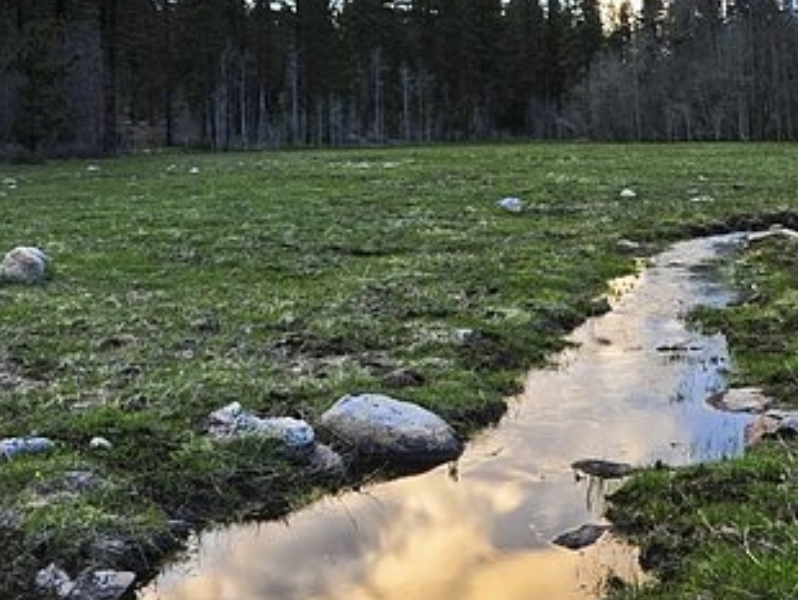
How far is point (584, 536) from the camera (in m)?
6.930
